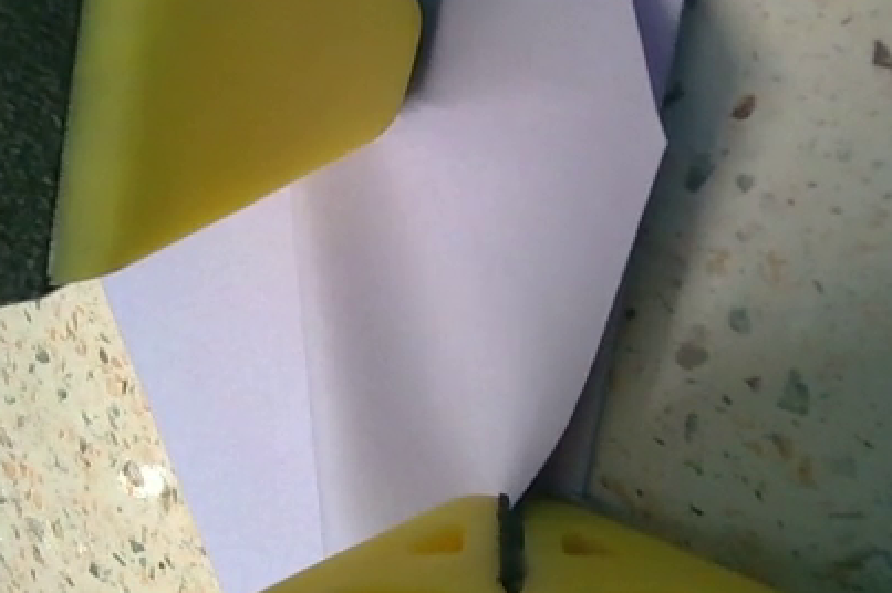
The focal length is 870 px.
[request] What is the depth value of the paper at (x=361, y=352)?
[1] 10.2 centimetres
[2] 4.9 centimetres
[reply] 1
[request] Within 4 centimetres, is the end effector aimed at the paper at (x=361, y=352)?
[1] Yes
[2] No
[reply] 1
